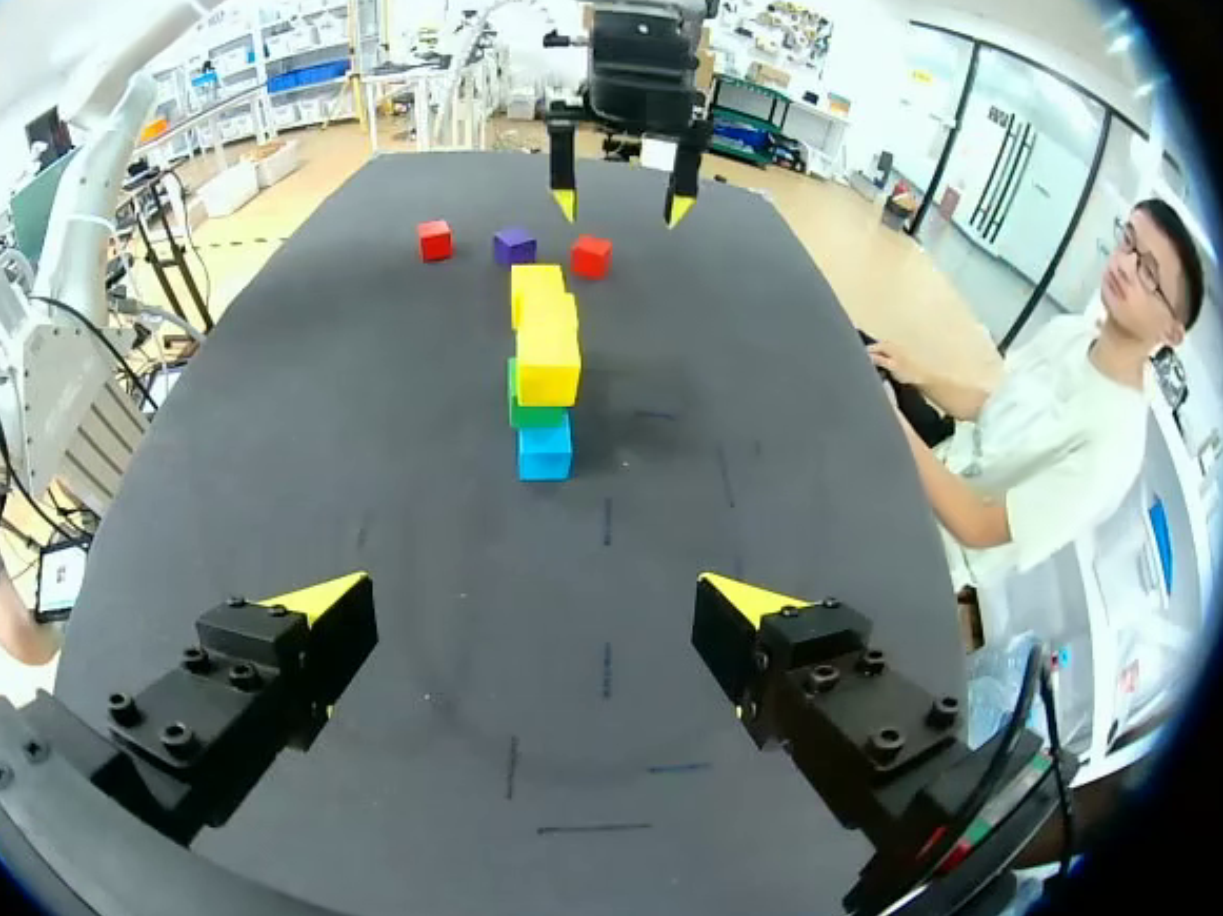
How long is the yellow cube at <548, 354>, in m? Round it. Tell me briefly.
Maybe 0.04 m.
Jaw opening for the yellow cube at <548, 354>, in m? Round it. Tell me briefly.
I'd put it at 0.03 m.
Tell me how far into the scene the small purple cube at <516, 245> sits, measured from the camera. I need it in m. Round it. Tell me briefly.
It's 0.39 m away.
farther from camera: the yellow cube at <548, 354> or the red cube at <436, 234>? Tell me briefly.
Looks like the red cube.
